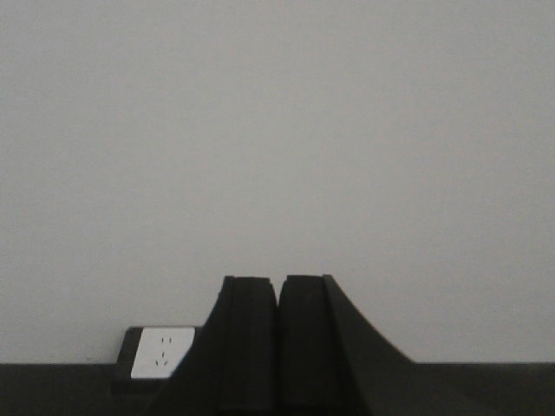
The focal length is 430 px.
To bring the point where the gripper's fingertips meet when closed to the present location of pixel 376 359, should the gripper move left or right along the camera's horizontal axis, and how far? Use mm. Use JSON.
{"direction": "right", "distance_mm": 19}

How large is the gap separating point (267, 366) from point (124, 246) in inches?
27.82

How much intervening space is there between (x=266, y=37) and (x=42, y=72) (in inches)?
14.71

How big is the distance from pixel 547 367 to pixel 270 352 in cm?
84.1

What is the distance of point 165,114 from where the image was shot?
0.72 m

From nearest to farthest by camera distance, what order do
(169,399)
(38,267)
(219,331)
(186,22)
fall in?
(169,399) → (219,331) → (186,22) → (38,267)

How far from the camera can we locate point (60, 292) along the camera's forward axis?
2.432 feet

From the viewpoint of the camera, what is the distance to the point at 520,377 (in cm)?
70.8

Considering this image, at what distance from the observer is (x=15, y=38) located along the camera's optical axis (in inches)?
26.69

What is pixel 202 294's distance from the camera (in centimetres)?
74.7

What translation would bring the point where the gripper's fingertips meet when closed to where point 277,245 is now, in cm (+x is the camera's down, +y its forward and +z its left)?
(6.0, 62.1, -0.1)

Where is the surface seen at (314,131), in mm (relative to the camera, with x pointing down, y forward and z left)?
(-107, 732, -63)

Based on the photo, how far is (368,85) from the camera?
73.2 cm

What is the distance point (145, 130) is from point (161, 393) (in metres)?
0.69

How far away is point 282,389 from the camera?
0.252 feet

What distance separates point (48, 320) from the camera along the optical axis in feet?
2.45

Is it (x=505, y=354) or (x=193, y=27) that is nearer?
(x=193, y=27)

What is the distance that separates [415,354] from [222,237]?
403 millimetres

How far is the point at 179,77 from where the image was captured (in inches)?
28.38

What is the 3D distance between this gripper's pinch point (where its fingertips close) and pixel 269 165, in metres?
0.62

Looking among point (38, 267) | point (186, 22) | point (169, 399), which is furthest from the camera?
point (38, 267)

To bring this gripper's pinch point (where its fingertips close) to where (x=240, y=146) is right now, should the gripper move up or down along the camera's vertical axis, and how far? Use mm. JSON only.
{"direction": "up", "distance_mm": 110}

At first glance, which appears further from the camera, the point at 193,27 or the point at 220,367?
the point at 193,27

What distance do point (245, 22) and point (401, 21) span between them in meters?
0.25

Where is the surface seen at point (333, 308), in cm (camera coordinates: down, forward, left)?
(2.6, 9.7, -1.3)

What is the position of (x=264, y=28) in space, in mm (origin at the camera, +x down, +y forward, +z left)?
(-266, 691, 20)

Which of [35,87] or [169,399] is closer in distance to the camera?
[169,399]
